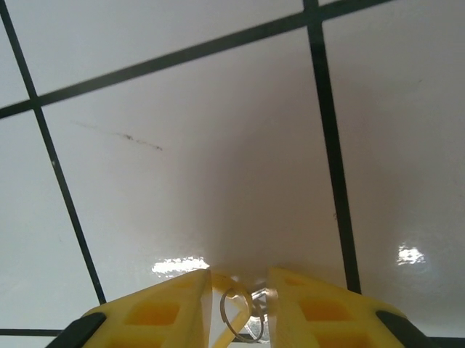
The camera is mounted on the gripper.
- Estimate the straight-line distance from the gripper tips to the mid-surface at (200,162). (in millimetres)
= 41
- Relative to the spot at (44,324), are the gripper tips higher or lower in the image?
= higher
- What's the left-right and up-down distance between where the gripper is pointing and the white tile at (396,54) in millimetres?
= right 39, up 68
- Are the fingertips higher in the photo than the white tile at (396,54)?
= no
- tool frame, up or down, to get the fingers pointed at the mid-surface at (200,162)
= up
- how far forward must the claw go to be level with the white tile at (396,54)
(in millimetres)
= 10
